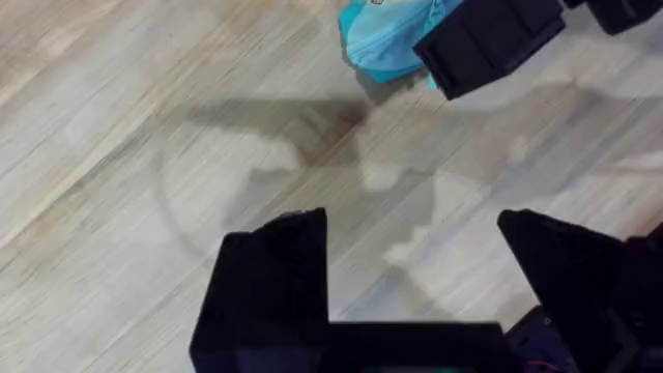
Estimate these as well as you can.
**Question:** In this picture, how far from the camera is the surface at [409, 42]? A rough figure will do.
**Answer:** 32 cm.

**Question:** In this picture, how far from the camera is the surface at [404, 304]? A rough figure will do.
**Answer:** 41 cm.

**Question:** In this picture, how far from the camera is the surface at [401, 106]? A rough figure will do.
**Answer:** 38 cm.

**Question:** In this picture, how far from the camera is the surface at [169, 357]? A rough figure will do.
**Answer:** 39 cm.

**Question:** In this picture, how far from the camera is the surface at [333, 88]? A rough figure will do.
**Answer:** 38 cm.

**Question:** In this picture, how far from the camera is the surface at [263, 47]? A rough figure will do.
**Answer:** 36 cm.

